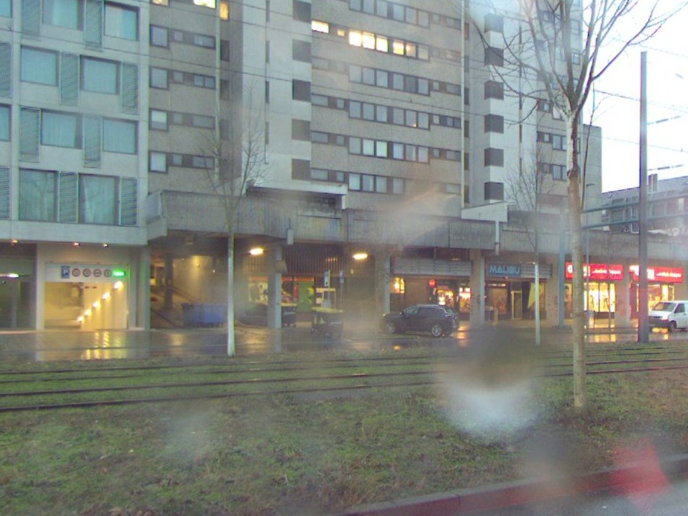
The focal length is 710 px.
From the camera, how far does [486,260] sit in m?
47.9

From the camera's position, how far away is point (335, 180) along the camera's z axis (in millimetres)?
47906

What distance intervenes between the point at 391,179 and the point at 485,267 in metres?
13.8

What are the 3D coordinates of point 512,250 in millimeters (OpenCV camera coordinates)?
(13094, -539, 54582)

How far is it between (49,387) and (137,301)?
29440mm

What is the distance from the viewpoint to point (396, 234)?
140 feet

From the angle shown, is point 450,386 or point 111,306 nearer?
point 450,386

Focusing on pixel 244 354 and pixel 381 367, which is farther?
pixel 244 354

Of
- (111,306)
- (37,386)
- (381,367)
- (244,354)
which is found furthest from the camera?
(111,306)

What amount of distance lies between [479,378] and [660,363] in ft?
15.0

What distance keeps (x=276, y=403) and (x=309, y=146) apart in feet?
156

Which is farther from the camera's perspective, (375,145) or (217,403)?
(375,145)

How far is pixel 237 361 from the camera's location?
13622 mm

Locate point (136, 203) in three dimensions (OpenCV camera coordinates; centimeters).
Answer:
(-1049, -264, 3657)

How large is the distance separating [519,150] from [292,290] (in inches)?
1015

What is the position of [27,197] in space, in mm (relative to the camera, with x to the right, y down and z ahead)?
(-15026, -2729, 34591)

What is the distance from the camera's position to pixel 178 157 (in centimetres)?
4993

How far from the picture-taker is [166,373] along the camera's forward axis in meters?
11.6

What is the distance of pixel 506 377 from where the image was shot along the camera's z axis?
1076 centimetres

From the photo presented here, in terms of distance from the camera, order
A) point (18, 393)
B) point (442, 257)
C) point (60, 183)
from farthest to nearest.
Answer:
point (442, 257), point (60, 183), point (18, 393)

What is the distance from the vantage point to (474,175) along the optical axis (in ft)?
200

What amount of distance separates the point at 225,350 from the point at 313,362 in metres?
4.44

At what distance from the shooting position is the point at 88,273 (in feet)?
124
